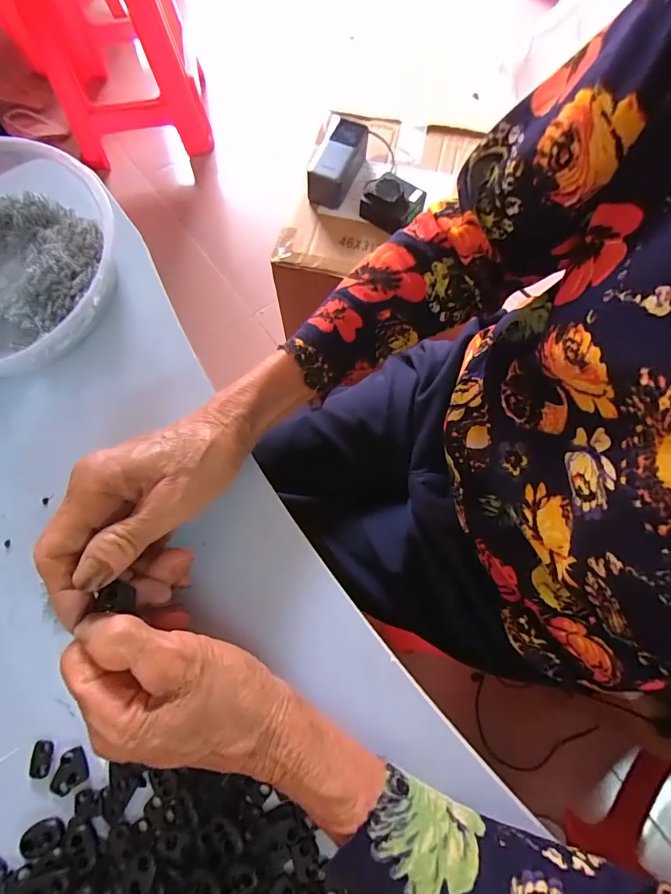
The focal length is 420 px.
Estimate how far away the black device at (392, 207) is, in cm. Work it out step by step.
Opposite edges: (365, 185), (416, 216)
Actual size ≈ 8.9 cm
Apparent size = √((416 - 365)² + (216 - 185)²) = 60 px
Depth = focal length × actual size / apparent size = 420 × 8.9 / 60 = 62.3 cm
